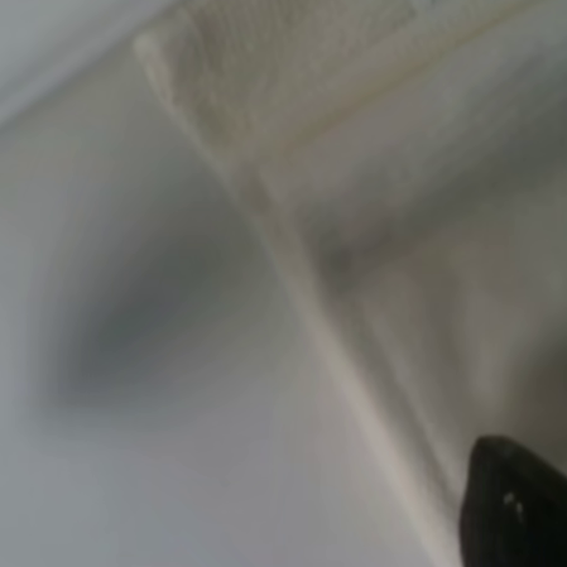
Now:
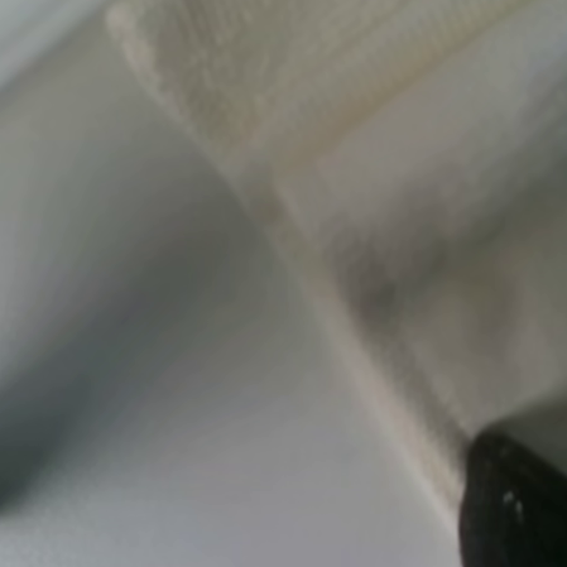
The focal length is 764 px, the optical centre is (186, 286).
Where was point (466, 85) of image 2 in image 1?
[419, 111]
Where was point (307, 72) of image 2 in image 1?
[294, 94]
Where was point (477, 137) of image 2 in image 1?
[427, 153]
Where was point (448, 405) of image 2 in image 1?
[397, 376]
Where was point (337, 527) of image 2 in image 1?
[302, 480]
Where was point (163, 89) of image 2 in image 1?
[177, 101]
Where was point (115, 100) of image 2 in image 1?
[136, 109]
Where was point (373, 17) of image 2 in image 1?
[347, 53]
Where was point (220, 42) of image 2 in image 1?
[225, 66]
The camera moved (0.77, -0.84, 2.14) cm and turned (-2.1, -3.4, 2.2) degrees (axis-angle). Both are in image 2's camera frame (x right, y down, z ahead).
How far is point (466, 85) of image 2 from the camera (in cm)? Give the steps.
Same point in image 1: (419, 111)
Lens distortion: small
Without the rotation = (419, 111) rotated by (2.1, 3.4, -2.2) degrees = (464, 67)
Disparity in y = 67 - 85 = -18 px
Pixels from centre = 67 - 286 = -219 px
Depth = (focal length * move down - pixels from centre * move ahead) / disparity = (764 * (-0.84) - (-219) * 2.14) / (-18) = (-641.76 - (-468.66)) / (-18) = -173.1 / (-18) = 9.6 cm
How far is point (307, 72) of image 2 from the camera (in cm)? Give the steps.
Same point in image 1: (294, 94)
Lens distortion: small
Without the rotation = (294, 94) rotated by (2.1, 3.4, -2.2) degrees = (334, 57)
Disparity in x = 334 - 307 = 27 px
Pixels from centre = 334 - 186 = 148 px
Depth = (focal length * move right - pixels from centre * move ahead) / disparity = (764 * 0.77 - 148 * 2.14) / 27 = (588.28 - 316.72) / 27 = 271.56 / 27 = 10.1 cm
